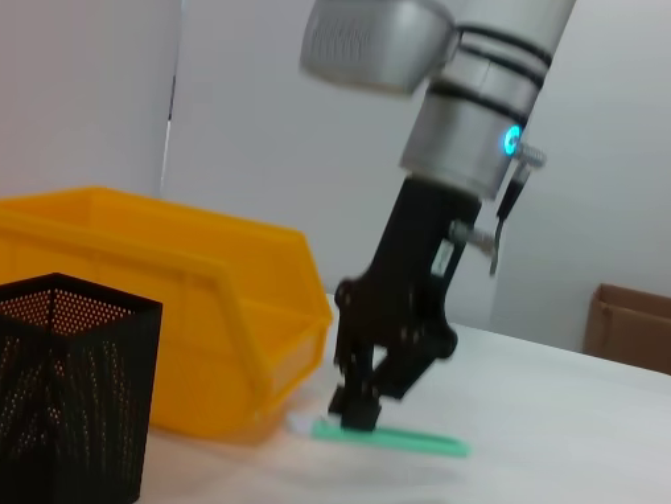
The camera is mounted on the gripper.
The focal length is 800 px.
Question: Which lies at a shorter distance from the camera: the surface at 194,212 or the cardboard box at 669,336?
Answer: surface at 194,212

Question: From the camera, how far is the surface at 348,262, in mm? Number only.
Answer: 902

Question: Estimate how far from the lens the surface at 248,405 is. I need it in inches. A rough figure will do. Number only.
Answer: 19

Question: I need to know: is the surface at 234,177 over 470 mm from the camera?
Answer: yes

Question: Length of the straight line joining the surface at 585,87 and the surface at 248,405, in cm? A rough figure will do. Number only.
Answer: 234

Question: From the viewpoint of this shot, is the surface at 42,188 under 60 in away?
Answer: yes

